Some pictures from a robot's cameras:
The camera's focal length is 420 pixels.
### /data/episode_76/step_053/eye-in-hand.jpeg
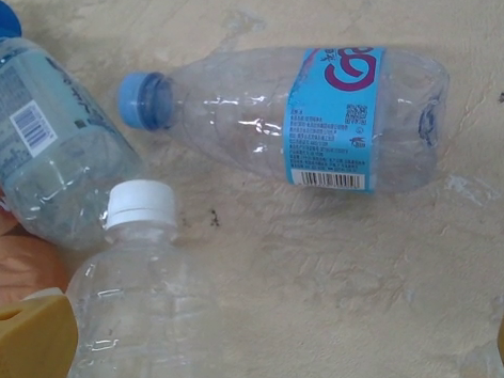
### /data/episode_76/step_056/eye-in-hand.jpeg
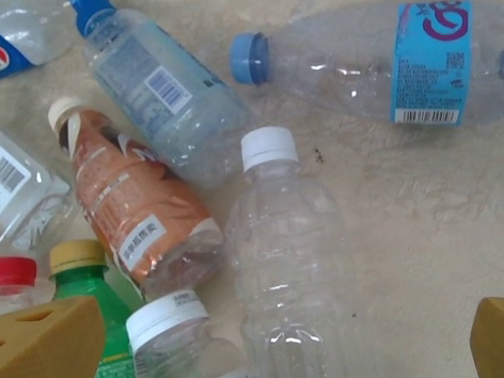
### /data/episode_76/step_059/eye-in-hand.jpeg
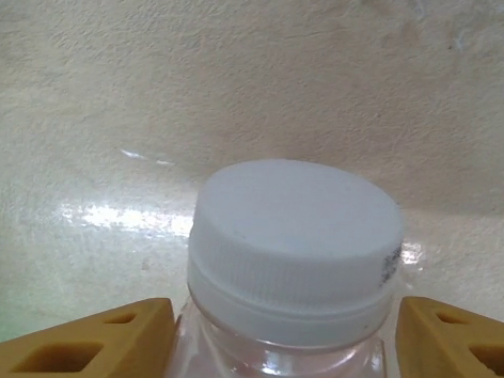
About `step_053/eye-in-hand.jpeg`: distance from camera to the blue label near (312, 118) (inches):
6.8
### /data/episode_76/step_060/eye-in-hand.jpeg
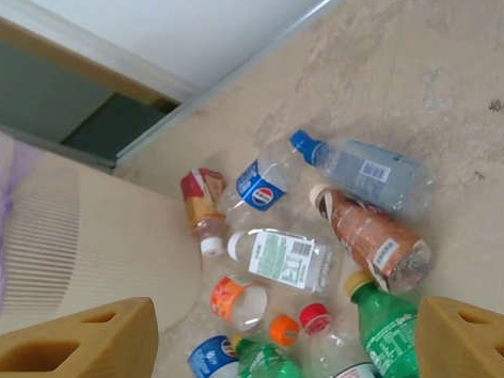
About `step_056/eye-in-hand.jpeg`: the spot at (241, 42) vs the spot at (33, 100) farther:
spot at (33, 100)
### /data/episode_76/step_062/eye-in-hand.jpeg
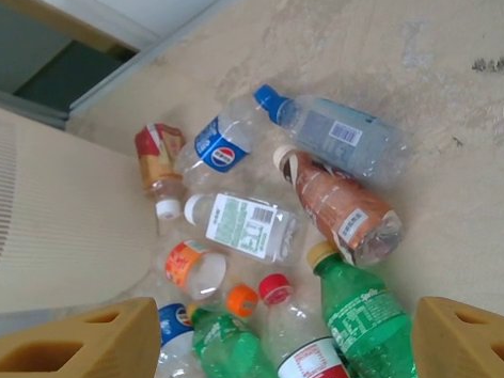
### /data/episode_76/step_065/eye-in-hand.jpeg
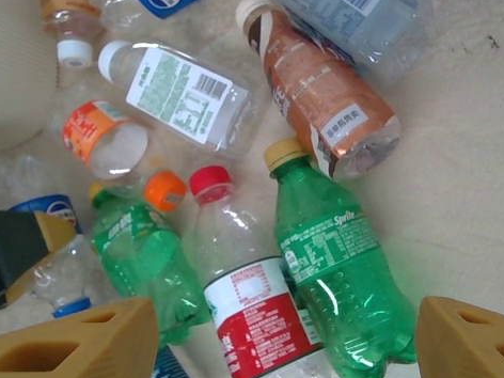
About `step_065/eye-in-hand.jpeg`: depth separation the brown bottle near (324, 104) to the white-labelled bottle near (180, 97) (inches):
3.2
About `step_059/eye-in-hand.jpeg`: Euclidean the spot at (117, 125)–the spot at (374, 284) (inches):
3.1
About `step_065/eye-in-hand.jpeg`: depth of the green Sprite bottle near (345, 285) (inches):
9.8
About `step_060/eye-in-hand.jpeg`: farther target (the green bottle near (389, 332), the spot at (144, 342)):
green bottle near (389, 332)
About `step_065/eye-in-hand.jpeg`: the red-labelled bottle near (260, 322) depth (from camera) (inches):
10.4
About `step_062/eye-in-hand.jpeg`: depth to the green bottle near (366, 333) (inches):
12.7
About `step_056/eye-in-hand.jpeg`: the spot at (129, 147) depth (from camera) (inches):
10.1
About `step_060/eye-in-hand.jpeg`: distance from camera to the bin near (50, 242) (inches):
19.8
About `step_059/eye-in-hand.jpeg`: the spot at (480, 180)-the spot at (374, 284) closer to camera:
spot at (374, 284)
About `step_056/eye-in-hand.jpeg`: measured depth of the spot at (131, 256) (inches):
8.5
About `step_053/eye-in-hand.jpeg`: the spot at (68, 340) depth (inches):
3.9
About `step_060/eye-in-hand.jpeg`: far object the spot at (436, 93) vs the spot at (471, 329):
spot at (436, 93)
